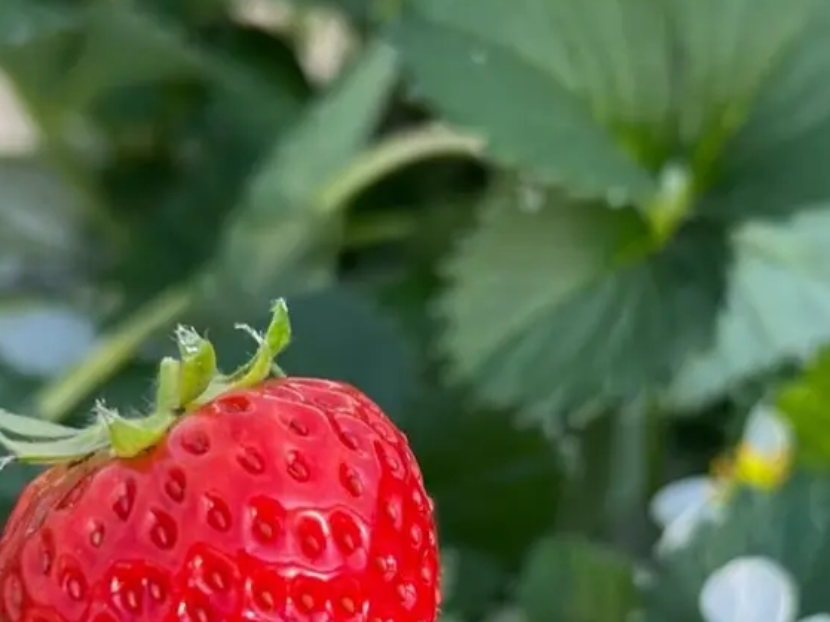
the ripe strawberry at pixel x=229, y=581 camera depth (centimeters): 17.4
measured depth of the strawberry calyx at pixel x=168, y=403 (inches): 7.1
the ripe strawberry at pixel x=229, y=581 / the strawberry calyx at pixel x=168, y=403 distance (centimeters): 1.6
